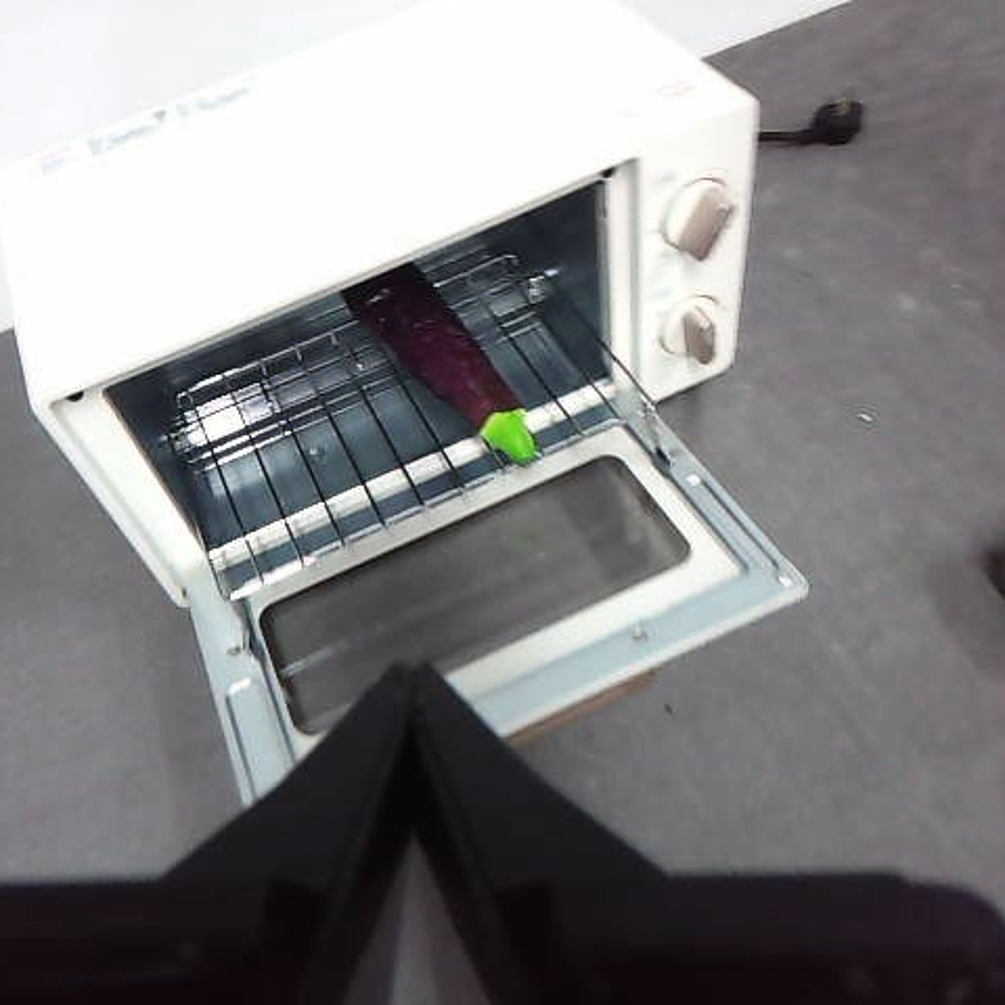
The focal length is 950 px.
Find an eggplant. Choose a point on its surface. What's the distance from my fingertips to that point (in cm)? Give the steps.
Where the fingertips would meet: pixel (418, 732), depth ≈ 12.3 cm
Eggplant: pixel (396, 304), depth ≈ 51.9 cm
Forward = object depth - fingertip depth = 51.9 - 12.3 = 39.6 cm
Right of the fingertips ≈ -0.9 cm
Down from the fingertips ≈ -13.9 cm
Straight-line distance = √(forward² + right² + down²) = √(39.6² + (-0.9)² + (-13.9)²) = 42.0 cm
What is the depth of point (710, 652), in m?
0.500
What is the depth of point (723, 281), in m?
0.515
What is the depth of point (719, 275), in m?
0.511
